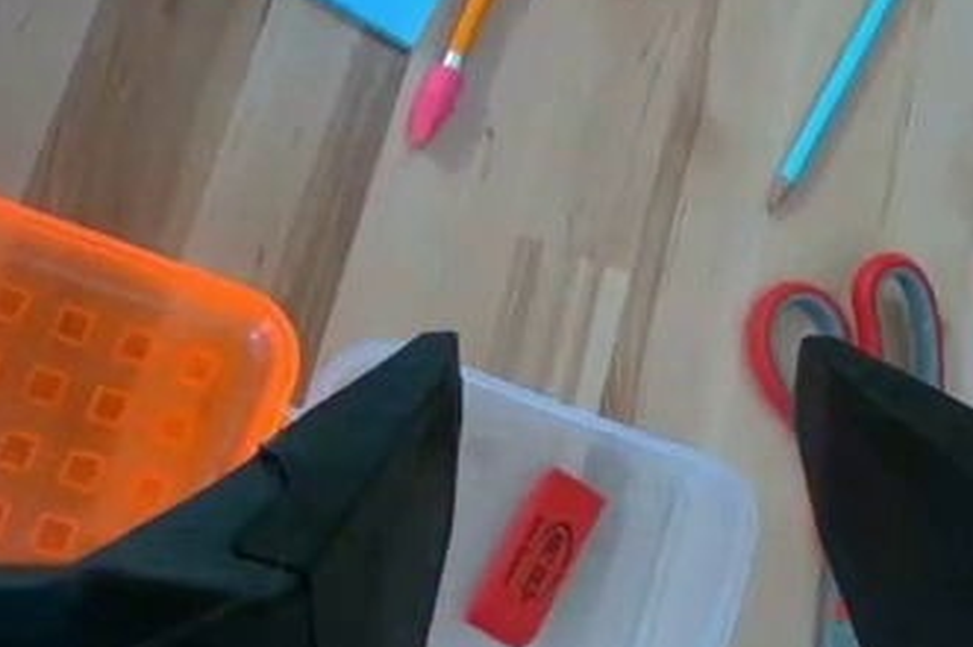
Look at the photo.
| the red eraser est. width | 22 millimetres |
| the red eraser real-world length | 50 millimetres |
